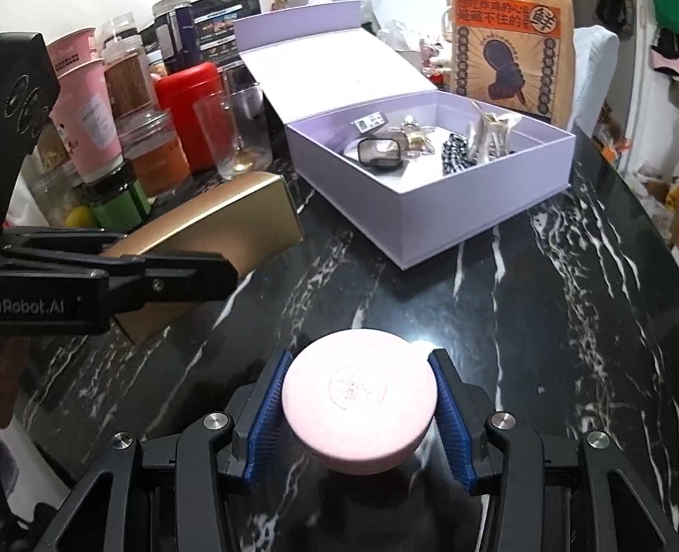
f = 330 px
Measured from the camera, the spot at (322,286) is 0.229 m away.
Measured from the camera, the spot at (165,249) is 0.127 m away.
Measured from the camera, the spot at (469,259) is 0.225 m away.
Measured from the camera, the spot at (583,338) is 0.158 m away.
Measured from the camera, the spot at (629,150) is 1.287 m away.
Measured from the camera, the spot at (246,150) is 0.363 m away.
